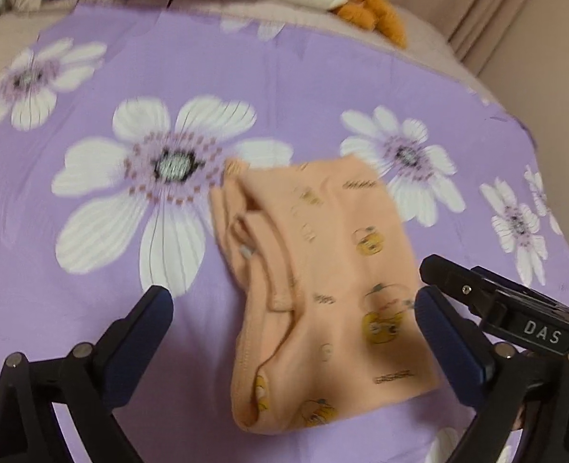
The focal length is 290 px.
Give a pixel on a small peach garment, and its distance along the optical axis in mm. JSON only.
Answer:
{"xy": [325, 289], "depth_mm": 215}

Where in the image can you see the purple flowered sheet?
[37, 275]

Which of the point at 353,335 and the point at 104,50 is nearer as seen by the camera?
the point at 353,335

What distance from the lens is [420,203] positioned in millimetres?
355

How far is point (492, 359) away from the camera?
0.202 feet

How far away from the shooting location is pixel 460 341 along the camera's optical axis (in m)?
0.074

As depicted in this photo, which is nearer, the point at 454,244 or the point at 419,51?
the point at 454,244

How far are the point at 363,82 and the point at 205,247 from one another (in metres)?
0.443

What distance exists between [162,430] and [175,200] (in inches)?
7.21

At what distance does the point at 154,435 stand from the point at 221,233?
164 mm

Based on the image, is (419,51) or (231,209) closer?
(231,209)

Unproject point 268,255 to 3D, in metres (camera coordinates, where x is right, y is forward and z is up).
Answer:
(-0.010, 0.175, -0.014)

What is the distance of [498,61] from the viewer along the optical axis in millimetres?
1073

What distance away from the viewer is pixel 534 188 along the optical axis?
570mm

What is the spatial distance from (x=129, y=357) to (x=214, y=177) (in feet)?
0.700

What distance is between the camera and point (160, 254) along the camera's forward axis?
0.210m

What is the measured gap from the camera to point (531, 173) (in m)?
0.616

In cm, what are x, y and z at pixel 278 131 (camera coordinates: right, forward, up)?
(-0.8, 33.7, 12.0)

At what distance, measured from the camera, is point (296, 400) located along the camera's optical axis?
0.161 meters
